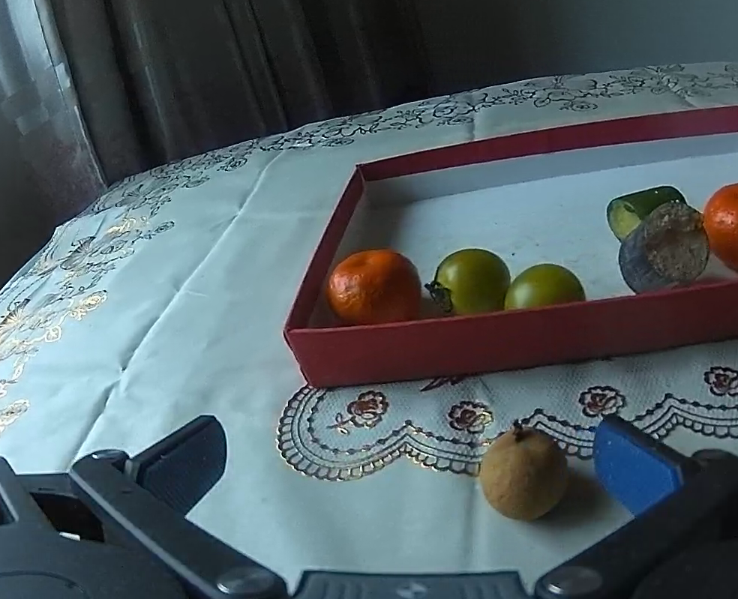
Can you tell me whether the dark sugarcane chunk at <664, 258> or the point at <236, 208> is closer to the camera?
the dark sugarcane chunk at <664, 258>
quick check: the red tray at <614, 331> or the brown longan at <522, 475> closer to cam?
the brown longan
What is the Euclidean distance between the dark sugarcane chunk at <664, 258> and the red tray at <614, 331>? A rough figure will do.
4 cm
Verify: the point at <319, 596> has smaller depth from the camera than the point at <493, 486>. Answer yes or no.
yes
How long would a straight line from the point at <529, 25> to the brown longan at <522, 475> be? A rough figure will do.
118 cm
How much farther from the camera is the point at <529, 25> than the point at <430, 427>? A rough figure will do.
87 cm
